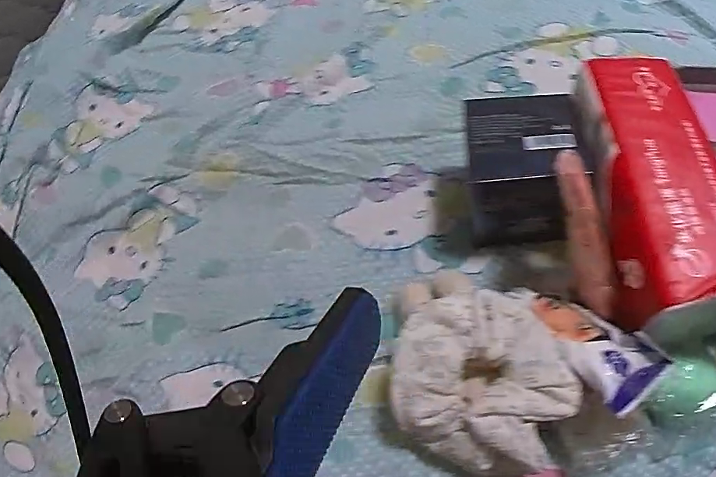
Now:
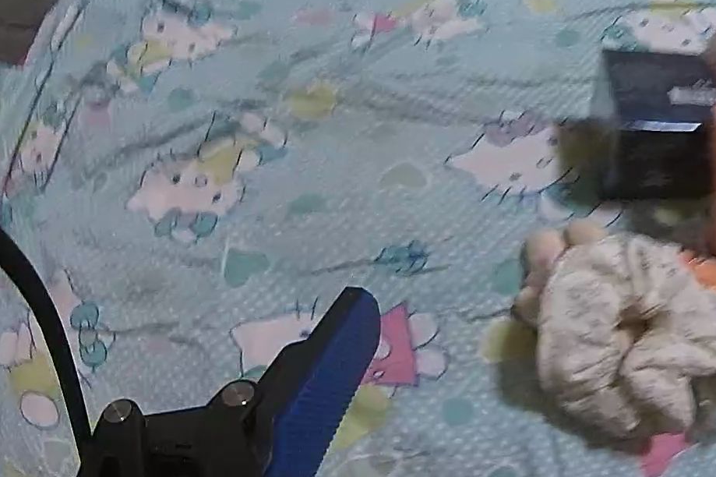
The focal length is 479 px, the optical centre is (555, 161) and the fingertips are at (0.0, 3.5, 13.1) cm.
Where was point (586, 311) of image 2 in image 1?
[428, 364]
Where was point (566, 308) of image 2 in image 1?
[410, 361]
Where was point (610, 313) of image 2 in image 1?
[452, 365]
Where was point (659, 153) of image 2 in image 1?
[518, 202]
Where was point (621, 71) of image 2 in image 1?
[479, 123]
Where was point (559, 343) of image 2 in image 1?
[407, 393]
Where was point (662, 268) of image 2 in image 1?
[508, 318]
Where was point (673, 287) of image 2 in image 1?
[517, 337]
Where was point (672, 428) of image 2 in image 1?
[525, 469]
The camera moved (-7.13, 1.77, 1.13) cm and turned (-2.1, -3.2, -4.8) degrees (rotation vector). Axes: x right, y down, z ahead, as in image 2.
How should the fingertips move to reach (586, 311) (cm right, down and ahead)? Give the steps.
Same point in image 1: (428, 364)
Lens distortion: too large to triangulate
Depth by eye ≈ 20.7 cm
Right of the camera ≈ 1.4 cm
Down from the camera ≈ 6.7 cm
From the fingertips = (right, down, depth) − fingertips = (1.4, 6.7, 20.7) − (0.0, 3.5, 13.1) = (1.4, 3.2, 7.6) cm
Between the fingers? no
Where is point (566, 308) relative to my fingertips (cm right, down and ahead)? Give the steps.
Same point in image 1: (410, 361)
Lens distortion: too large to triangulate
Depth by eye ≈ 20.9 cm
Right of the camera ≈ 0.5 cm
Down from the camera ≈ 6.6 cm
From the fingertips = (right, down, depth) − fingertips = (0.5, 6.6, 20.9) − (0.0, 3.5, 13.1) = (0.5, 3.1, 7.8) cm
Between the fingers? no
